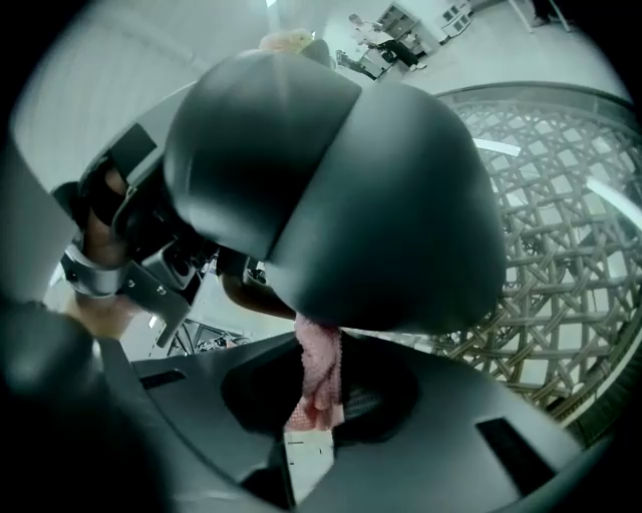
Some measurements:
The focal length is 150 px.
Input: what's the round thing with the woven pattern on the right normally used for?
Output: It looks like a glass-topped woven table, normally used for putting things on.
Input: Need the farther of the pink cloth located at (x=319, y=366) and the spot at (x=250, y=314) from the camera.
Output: spot at (x=250, y=314)
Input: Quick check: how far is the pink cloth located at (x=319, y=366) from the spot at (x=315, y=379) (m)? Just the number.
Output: 0.01
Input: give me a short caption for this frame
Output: Wrist camera view in a bright room
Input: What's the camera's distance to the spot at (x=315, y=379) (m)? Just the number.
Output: 0.08
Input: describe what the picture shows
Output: A fisheye view past large dark gripper parts, with a pink textured cloth at the gripper, a round woven-patterned surface on the right and a seated person in the background.
